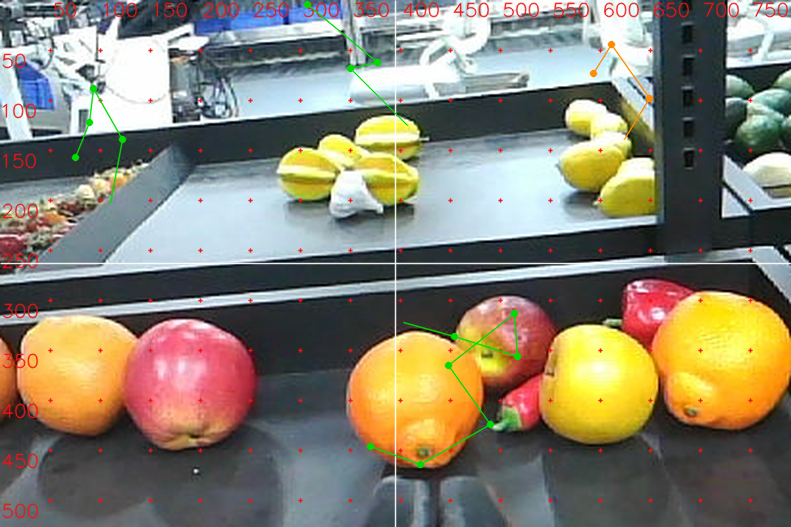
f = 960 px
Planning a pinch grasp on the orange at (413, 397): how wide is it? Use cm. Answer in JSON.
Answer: {"estimate_cm": 9}
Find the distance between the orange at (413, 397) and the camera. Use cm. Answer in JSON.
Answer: {"estimate_cm": 64}
